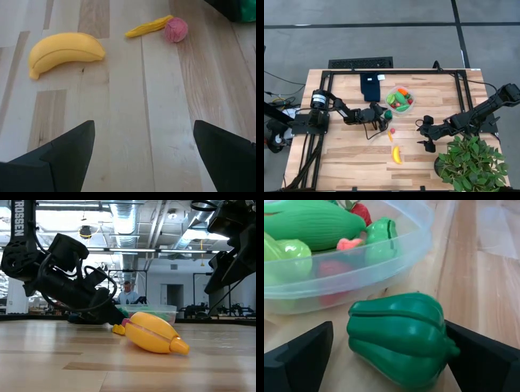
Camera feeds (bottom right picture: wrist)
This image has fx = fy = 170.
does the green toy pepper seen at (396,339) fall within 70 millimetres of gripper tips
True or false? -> true
